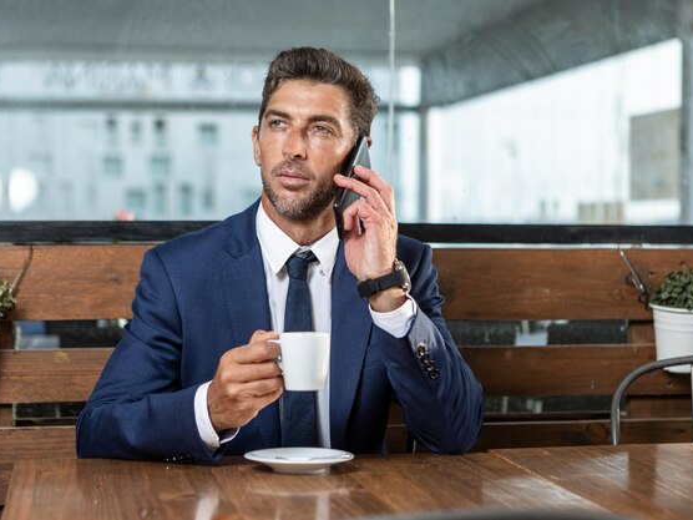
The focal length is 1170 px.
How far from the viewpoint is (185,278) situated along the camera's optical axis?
7.41 ft

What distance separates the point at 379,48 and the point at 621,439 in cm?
130

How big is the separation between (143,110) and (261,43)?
385mm

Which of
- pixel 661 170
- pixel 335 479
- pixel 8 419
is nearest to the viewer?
pixel 335 479

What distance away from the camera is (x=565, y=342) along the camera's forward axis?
3310 mm

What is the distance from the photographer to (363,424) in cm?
226

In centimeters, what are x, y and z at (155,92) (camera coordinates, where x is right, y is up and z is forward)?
(-53, 46, 324)

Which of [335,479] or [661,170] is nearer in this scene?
[335,479]

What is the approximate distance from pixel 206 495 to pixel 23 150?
175 cm

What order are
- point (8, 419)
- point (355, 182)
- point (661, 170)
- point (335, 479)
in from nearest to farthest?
point (335, 479) < point (355, 182) < point (8, 419) < point (661, 170)

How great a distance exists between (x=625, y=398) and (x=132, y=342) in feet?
5.50

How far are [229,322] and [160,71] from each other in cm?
121

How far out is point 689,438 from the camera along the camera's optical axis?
3315mm

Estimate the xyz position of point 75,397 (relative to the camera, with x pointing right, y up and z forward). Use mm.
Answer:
(-675, -341, 2933)

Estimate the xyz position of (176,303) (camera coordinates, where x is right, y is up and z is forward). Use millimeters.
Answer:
(-322, -83, 2231)

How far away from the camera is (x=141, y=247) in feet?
9.78

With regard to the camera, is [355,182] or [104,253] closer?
[355,182]

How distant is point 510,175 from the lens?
3443 mm

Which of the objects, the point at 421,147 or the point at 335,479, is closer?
the point at 335,479

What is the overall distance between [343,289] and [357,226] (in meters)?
0.15

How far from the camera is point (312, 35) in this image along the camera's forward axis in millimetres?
3398

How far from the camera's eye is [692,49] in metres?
3.57

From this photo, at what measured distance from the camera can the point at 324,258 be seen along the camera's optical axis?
7.69ft
